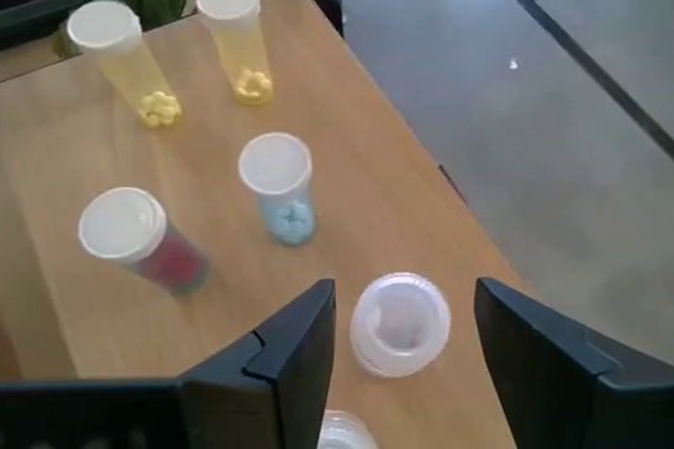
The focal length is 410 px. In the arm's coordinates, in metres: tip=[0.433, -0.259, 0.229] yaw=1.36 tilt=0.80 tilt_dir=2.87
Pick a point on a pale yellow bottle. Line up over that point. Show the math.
Pale yellow bottle: pixel (104, 25)
Where the gripper would land: (401, 315)
Gap right in the image ≈ -0.122 m
Gap up in the image ≈ 0.115 m
Image right, in the arm's axes = (cos(yaw), sin(yaw)) = (cos(1.36), sin(1.36)) = (0.209, 0.978)
Image up, in the arm's axes = (-sin(yaw), cos(yaw)) = (-0.978, 0.209)
Move = gap right · image right + gap up · image up = -0.122 · (0.209, 0.978) + 0.115 · (-0.978, 0.209) = (-0.138, -0.095) m
New position = tip + move = (0.433, -0.259) + (-0.138, -0.095) = (0.295, -0.354) m
Distance to move = √((-0.138)² + (-0.095)²) = 0.168 m
Lined up to begin with (within 0.02 m)? 0.168 ≥ 0.02, so no
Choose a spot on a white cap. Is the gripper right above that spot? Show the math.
White cap: pixel (403, 317)
Where the gripper would land: (401, 315)
Gap right in the image ≈ 0.001 m
Gap up in the image ≈ -0.001 m
Image right, in the arm's axes = (cos(yaw), sin(yaw)) = (cos(1.36), sin(1.36)) = (0.209, 0.978)
Image up, in the arm's axes = (-sin(yaw), cos(yaw)) = (-0.978, 0.209)
Move = gap right · image right + gap up · image up = 0.001 · (0.209, 0.978) + (-0.001) · (-0.978, 0.209) = (0.001, 0.001) m
New position = tip + move = (0.433, -0.259) + (0.001, 0.001) = (0.434, -0.258) m
Distance to move = √(0.001² + 0.001²) = 0.001 m
Lined up (within 0.02 m)? 0.001 < 0.02, so yes
